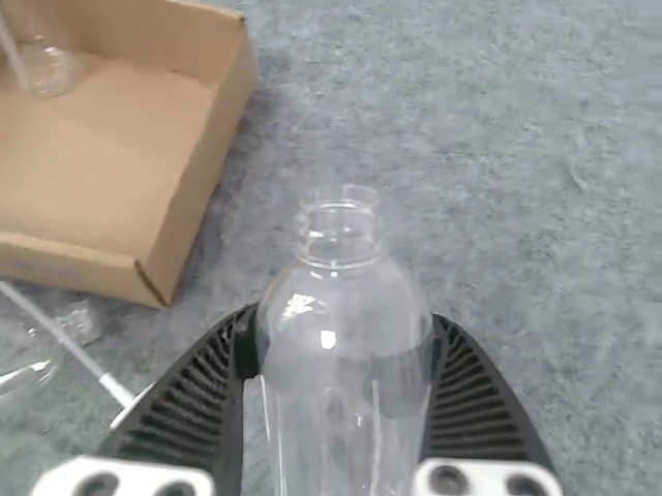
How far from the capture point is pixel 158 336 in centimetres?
22.6

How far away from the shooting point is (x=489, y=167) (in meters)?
0.29

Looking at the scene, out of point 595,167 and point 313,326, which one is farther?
point 595,167

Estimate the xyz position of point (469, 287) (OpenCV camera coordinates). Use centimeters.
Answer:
(6.9, 2.1, 25.4)

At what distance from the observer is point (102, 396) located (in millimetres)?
211

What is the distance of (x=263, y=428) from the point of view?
207 mm

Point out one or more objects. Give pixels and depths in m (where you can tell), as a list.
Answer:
- clear open-necked bottle [341,355]
- grey carpet [517,155]: 0.300 m
- cardboard box [197,206]: 0.239 m

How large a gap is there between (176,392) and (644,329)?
255mm

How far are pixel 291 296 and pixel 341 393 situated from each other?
0.093ft

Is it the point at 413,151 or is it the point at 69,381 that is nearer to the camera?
the point at 69,381

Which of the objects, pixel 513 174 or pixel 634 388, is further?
pixel 513 174

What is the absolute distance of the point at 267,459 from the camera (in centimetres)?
20.7

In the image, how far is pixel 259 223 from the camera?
0.26 m

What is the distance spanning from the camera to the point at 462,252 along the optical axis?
26.3cm

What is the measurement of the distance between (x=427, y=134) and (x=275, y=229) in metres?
0.12

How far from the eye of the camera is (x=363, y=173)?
28.3 cm

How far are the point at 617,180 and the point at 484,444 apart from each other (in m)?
0.27

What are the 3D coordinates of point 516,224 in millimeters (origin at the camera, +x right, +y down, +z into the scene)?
(103, -14, 275)
